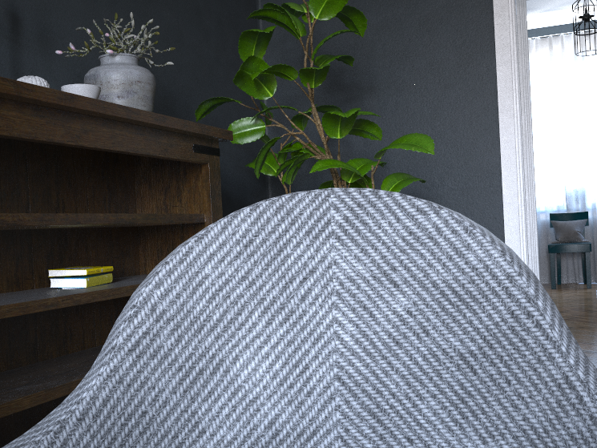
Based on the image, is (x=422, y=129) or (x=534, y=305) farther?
(x=422, y=129)

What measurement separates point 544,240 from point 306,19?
567 centimetres

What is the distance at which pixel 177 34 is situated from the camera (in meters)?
3.40

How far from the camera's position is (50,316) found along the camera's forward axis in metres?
2.45

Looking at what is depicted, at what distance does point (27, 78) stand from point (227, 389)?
1.67 m

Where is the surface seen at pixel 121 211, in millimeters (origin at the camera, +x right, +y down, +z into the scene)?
(-702, -50, 2846)

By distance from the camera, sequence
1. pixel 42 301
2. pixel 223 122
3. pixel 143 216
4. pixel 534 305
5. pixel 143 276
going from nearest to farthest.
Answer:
pixel 534 305 → pixel 42 301 → pixel 143 216 → pixel 143 276 → pixel 223 122

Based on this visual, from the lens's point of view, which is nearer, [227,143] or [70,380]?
[70,380]

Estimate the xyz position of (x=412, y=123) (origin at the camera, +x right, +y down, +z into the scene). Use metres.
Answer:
(0.63, -0.55, 3.91)

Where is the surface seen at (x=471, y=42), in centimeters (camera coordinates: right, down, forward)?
(92, -97, 379)

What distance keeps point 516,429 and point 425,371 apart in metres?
0.11

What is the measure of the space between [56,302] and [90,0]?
1.38 meters

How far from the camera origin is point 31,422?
234cm

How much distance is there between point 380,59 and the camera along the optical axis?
3.98m

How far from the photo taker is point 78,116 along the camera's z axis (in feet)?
6.75

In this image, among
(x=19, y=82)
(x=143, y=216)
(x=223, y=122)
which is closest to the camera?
(x=19, y=82)

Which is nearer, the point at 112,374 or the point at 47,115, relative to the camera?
the point at 112,374

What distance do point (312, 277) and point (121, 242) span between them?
2.14m

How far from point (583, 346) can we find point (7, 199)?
10.6ft

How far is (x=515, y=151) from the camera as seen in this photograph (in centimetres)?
367

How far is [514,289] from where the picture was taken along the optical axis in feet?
2.32

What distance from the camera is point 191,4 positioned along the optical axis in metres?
3.54

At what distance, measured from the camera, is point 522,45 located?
4.56 metres
